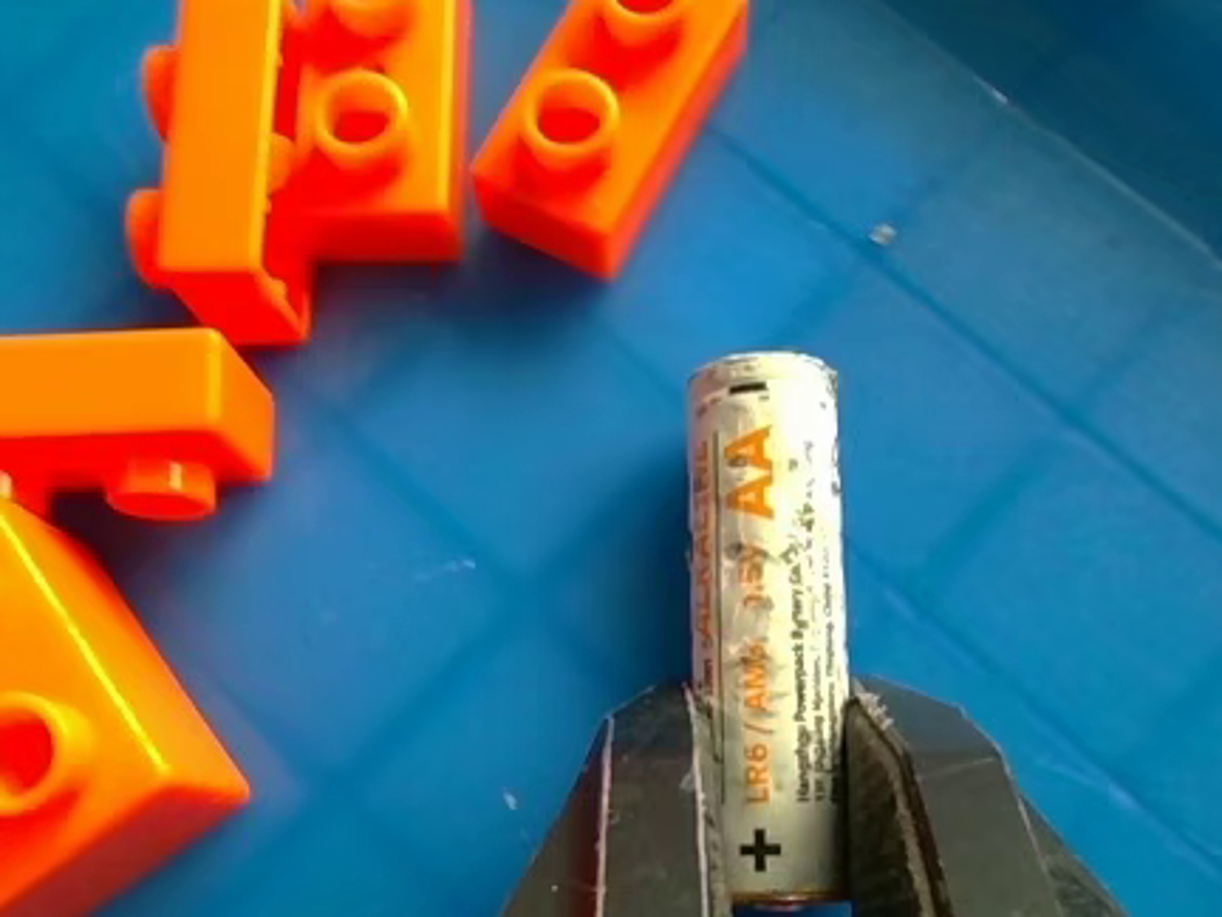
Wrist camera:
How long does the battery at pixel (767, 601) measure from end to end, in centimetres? 4.6 centimetres
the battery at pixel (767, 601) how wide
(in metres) 0.012 metres
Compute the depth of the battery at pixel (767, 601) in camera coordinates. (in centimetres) 9.3 centimetres
